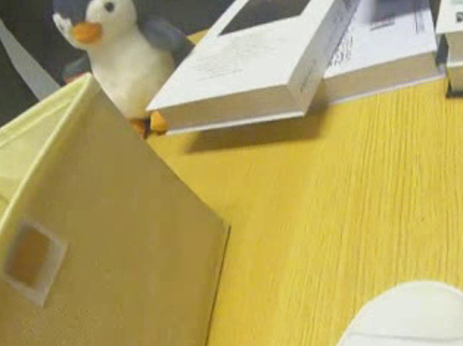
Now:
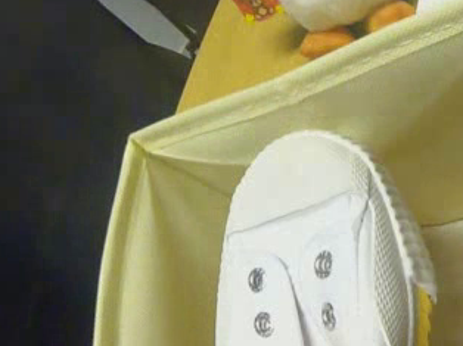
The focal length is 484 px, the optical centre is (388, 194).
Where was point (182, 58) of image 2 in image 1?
hidden
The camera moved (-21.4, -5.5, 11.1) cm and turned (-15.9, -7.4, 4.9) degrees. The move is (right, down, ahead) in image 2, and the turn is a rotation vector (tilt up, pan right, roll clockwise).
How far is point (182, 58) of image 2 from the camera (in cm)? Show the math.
Same point in image 1: hidden, so can't triangulate
Estimated depth ≈ 94.0 cm
